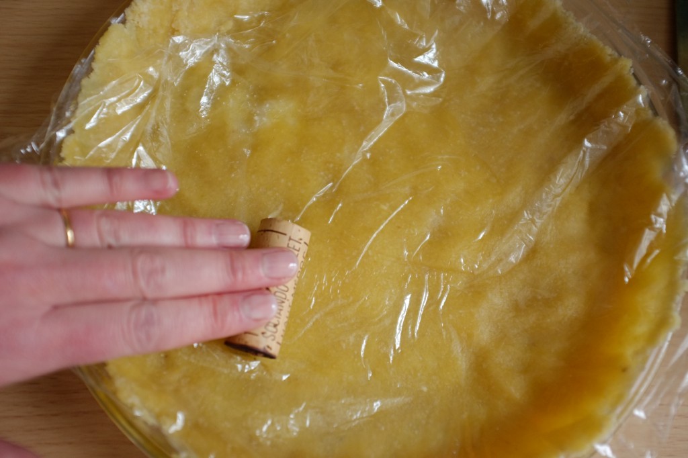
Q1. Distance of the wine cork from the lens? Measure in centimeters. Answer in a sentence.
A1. Relative to the camera, the wine cork sits at a depth of 28.5 centimeters.

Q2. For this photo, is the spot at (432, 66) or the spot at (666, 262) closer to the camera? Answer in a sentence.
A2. Of the spot at (432, 66) and the spot at (666, 262), the one in front from the camera's view is the spot at (666, 262).

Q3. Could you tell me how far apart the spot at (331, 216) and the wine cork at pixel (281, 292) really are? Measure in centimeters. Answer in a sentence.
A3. From the spot at (331, 216) to the wine cork at pixel (281, 292) it is 4.5 centimeters.

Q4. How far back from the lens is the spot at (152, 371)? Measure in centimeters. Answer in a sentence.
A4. The image puts the spot at (152, 371) at a depth of 28.8 centimeters.

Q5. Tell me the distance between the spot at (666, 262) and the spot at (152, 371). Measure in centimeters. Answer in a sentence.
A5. In the real scene, the spot at (666, 262) and the spot at (152, 371) are separated by 17.0 centimeters, point to point.

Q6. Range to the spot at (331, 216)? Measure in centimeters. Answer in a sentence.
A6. The z-distance from the camera to the spot at (331, 216) is 31.9 centimeters.

